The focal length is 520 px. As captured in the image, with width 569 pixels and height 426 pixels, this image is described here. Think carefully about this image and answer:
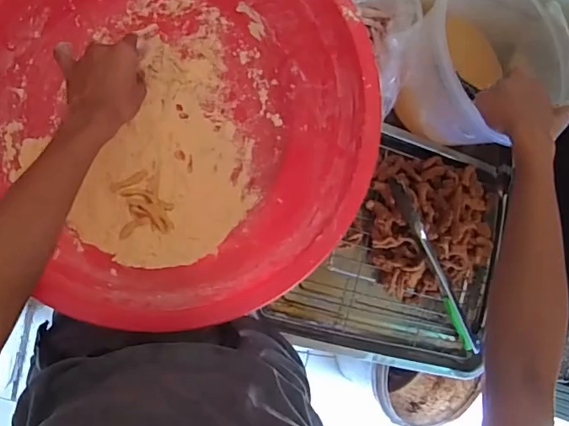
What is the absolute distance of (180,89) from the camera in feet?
1.956

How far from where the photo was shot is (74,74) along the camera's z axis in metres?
0.472

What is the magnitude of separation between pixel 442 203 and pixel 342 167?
0.196 metres

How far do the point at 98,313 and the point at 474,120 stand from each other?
43.0cm

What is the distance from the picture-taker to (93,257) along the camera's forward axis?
52.8 centimetres

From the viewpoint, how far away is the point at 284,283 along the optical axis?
0.477 metres

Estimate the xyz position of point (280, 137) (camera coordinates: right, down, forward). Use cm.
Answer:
(-0.4, -8.9, 62.0)

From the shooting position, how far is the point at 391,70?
23.48 inches

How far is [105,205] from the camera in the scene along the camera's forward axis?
1.841 feet

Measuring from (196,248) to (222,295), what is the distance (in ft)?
0.371

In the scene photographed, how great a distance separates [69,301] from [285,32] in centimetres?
37.8

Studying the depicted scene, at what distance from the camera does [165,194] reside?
585 millimetres

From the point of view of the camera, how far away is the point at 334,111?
0.548 m

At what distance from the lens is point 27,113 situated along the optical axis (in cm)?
54.0

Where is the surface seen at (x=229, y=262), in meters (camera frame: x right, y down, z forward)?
(-0.057, 0.052, 0.539)

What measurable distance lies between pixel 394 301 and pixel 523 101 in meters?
0.318

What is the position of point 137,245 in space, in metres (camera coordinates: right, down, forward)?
(-0.161, 0.037, 0.558)
